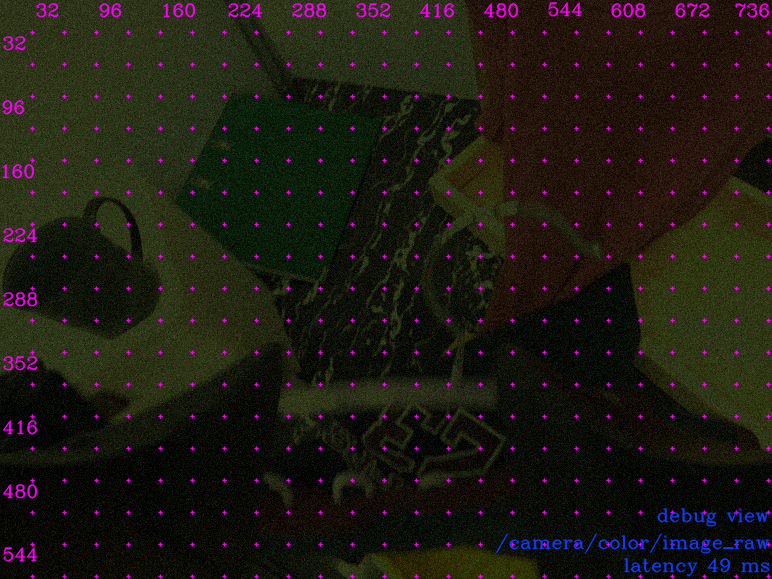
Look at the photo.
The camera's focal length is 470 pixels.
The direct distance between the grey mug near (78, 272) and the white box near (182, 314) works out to 9.0 cm.
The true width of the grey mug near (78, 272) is 11.6 cm.
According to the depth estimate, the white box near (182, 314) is 43.3 cm from the camera.
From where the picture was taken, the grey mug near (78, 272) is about 37.6 cm away.
